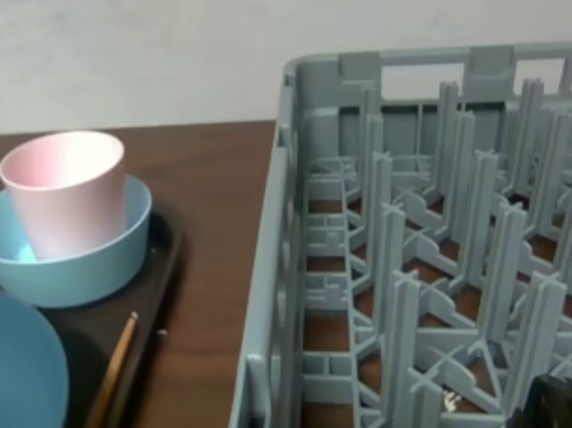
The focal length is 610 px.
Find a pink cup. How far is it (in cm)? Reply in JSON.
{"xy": [71, 225], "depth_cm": 35.4}
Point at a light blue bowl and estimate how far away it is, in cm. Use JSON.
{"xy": [71, 281], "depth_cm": 36.0}
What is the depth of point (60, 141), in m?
0.388
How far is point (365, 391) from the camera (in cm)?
28.2
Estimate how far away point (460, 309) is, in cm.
33.2
